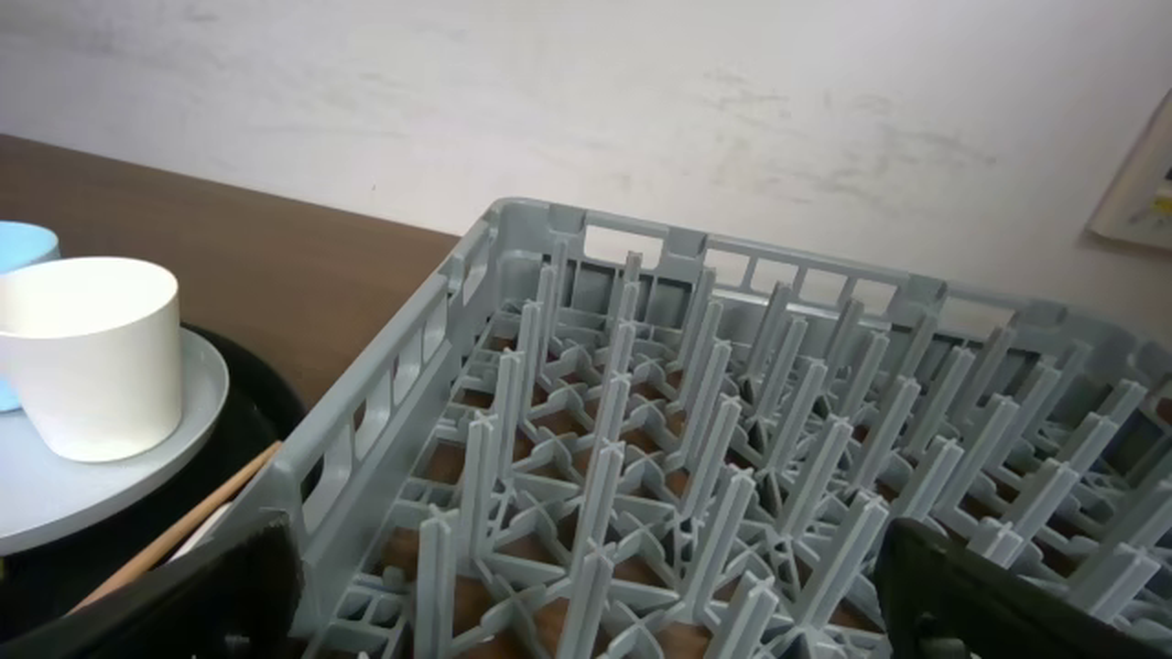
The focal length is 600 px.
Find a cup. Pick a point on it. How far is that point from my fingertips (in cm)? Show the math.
Where the fingertips would meet: pixel (579, 546), depth ≈ 9.5 cm
Cup: pixel (92, 363), depth ≈ 25.4 cm
Ahead = object depth - fingertip depth = 25.4 - 9.5 = 15.9 cm
Right of the fingertips ≈ -21.1 cm
Down from the fingertips ≈ -2.0 cm
Total distance = √(ahead² + right² + down²) = √(15.9² + (-21.1)² + (-2.0)²) = 26.5 cm
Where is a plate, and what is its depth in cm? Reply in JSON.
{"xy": [63, 495], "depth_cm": 27.9}
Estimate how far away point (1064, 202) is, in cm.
51.6
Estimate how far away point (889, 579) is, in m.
0.092
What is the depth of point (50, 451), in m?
0.300
